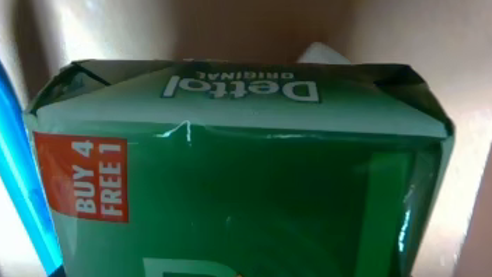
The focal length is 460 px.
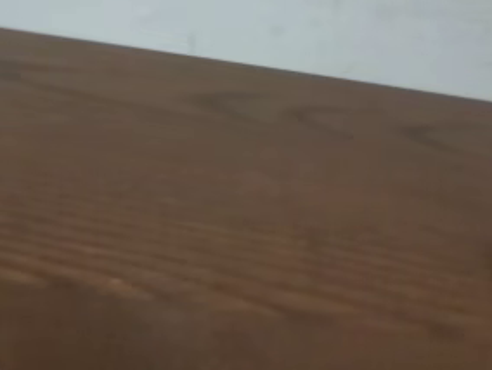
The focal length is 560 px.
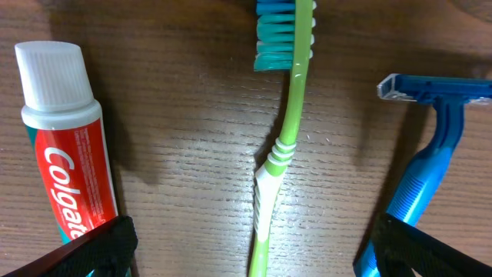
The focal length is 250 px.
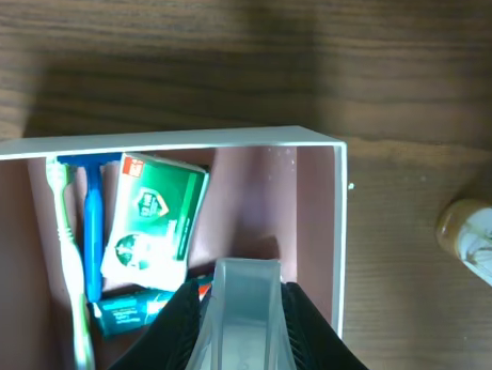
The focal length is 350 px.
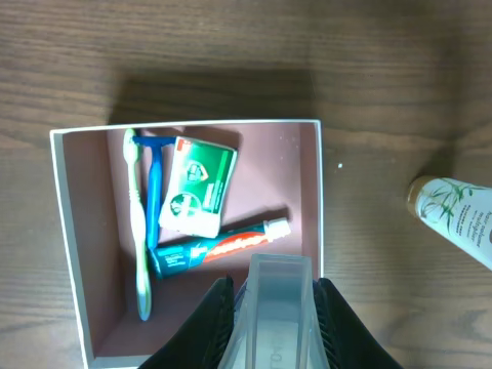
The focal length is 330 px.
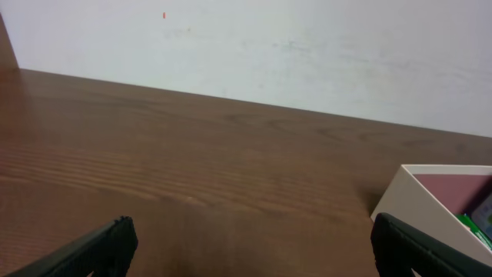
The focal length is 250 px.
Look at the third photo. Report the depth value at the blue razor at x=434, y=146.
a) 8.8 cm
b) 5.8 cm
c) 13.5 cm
a
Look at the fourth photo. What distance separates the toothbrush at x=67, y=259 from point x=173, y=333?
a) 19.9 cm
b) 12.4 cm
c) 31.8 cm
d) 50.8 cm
a
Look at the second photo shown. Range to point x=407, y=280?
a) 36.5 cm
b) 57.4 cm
a
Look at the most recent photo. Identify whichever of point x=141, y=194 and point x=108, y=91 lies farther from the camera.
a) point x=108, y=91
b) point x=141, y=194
a
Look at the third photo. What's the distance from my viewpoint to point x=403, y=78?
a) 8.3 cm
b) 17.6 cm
a
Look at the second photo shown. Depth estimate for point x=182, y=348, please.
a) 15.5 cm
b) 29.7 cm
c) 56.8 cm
b
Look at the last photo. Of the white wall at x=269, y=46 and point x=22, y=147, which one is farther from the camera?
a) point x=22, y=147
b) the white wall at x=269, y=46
b
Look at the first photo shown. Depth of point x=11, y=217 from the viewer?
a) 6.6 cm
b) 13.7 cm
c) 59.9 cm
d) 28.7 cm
b
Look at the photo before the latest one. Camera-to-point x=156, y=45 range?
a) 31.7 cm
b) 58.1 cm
a
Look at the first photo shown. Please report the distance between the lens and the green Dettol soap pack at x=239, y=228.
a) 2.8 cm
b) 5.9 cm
b
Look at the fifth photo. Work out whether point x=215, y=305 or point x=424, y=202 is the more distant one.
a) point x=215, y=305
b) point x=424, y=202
b
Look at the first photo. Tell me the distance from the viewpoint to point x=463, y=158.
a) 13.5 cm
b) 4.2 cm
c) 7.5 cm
a
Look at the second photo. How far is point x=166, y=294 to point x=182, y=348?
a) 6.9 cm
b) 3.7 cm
b
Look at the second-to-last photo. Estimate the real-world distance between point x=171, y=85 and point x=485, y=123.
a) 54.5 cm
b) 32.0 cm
b
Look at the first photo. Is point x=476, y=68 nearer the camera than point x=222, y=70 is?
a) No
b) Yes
a
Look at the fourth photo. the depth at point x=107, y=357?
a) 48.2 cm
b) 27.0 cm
b
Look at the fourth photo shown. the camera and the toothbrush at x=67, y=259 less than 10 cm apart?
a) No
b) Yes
a
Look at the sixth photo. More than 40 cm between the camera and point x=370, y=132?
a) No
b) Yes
b
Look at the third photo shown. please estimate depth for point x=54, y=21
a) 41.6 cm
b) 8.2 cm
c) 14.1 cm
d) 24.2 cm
b
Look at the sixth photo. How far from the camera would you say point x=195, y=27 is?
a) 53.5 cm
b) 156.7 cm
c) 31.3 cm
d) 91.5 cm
a
